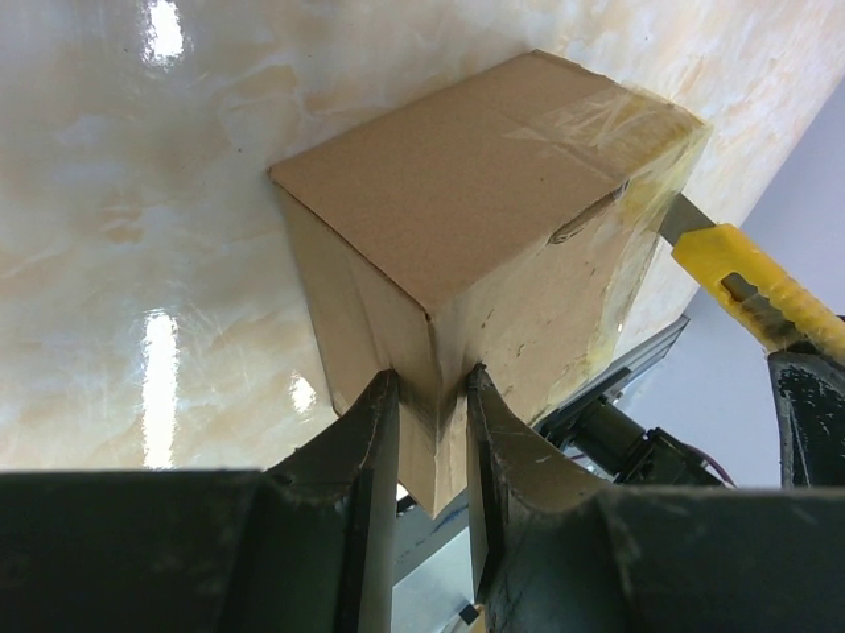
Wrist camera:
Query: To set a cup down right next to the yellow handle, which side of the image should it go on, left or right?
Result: right
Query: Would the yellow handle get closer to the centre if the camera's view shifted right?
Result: yes
